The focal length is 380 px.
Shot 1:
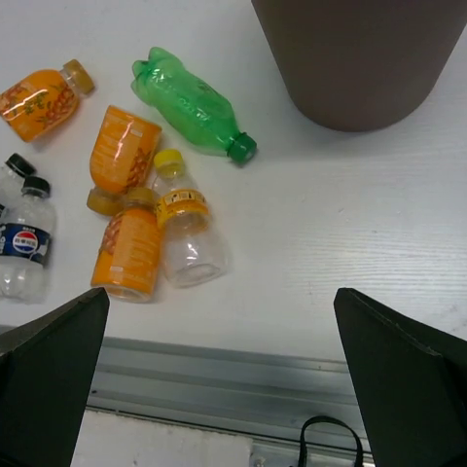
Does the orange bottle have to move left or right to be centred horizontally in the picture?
Right.
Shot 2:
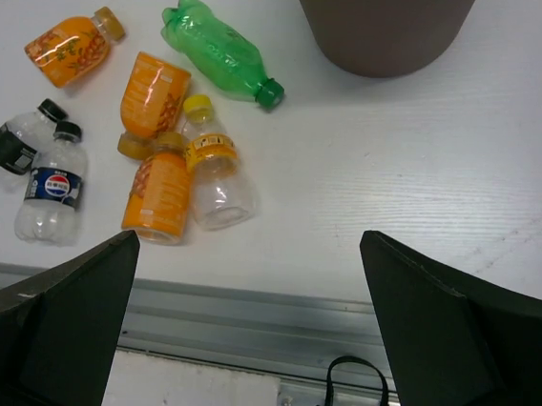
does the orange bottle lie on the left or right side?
Left.
